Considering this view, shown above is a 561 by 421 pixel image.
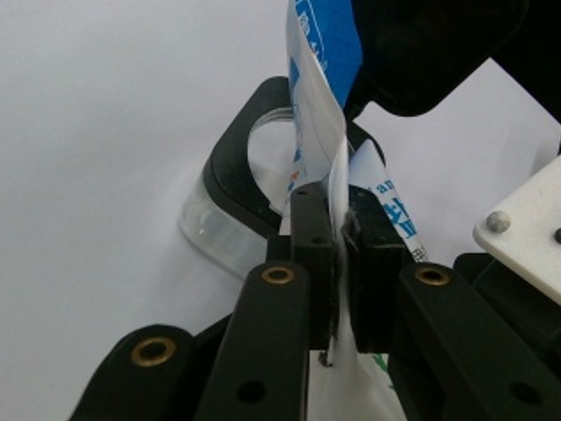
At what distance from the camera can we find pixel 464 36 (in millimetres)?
157

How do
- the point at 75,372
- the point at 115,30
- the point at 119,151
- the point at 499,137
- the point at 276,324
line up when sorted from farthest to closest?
the point at 499,137, the point at 115,30, the point at 119,151, the point at 75,372, the point at 276,324

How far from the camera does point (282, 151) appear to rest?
27.0cm

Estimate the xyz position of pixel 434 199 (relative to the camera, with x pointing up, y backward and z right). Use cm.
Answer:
(1.0, -31.2, 12.7)

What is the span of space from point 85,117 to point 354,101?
0.500 ft

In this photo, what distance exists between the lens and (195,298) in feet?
0.70

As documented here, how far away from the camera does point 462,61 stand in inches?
6.41

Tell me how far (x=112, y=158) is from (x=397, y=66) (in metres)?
0.16

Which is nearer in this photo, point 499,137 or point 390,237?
point 390,237

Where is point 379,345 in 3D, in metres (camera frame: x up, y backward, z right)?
(-0.030, -0.084, 0.022)

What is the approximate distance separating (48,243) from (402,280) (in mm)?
184

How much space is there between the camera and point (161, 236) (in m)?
0.22

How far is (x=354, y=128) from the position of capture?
0.19 m

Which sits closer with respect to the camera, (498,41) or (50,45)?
(498,41)

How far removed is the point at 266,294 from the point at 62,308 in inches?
6.27

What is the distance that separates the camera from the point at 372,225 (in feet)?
0.29

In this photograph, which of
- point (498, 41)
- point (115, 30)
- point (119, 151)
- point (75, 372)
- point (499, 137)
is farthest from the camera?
point (499, 137)

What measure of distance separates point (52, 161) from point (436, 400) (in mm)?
214

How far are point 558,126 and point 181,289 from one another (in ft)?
1.52

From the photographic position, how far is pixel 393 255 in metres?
0.08

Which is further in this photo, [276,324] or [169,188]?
[169,188]

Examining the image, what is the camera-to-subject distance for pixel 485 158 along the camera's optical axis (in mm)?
359

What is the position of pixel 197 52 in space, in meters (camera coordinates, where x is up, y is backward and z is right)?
(0.111, -0.270, -0.058)
